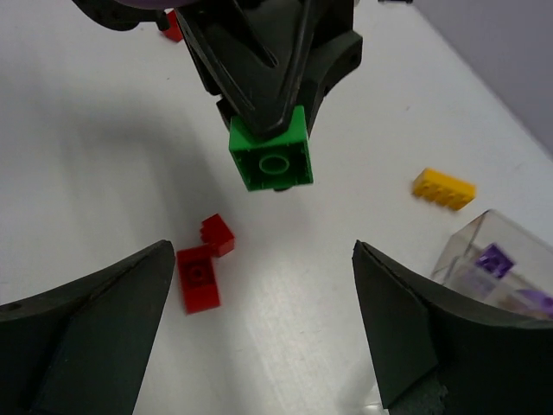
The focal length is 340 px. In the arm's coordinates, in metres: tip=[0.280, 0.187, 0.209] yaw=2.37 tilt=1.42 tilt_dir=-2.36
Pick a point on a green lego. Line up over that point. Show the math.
Green lego: at (270, 162)
Spot straight below the gripper: (237, 335)
Error right in the picture ≈ 0.001 m
Error up in the picture ≈ 0.037 m
Picture right, in the arm's axes = (cos(yaw), sin(yaw)) = (cos(2.37), sin(2.37)) = (-0.717, 0.697)
Picture up, in the arm's axes = (-sin(yaw), cos(yaw)) = (-0.697, -0.717)
Move = error right × picture right + error up × picture up = 0.001 × (-0.717, 0.697) + 0.037 × (-0.697, -0.717) = (-0.027, -0.026) m
New position = tip + move = (0.280, 0.187) + (-0.027, -0.026) = (0.253, 0.161) m
Distance to move = √((-0.027)² + (-0.026)²) = 0.037 m
Lined up before moving (within 0.02 m)? 0.037 ≥ 0.02, so no
